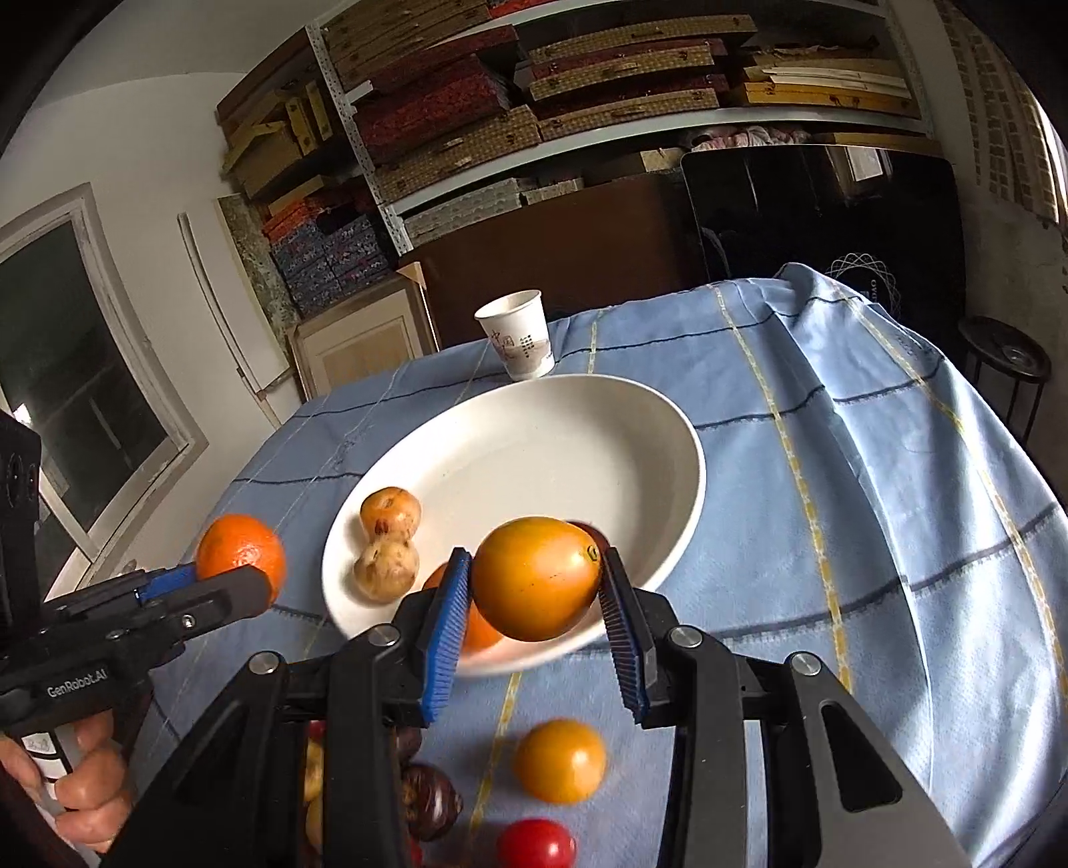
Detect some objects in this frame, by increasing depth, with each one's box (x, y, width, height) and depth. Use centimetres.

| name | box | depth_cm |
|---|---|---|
| brown potato | [352, 537, 67, 67] | 22.4 |
| white plate | [322, 375, 384, 301] | 28.4 |
| white paper cup | [475, 290, 80, 91] | 40.0 |
| patterned storage box | [377, 106, 164, 96] | 94.0 |
| patterned storage box | [405, 178, 126, 68] | 109.2 |

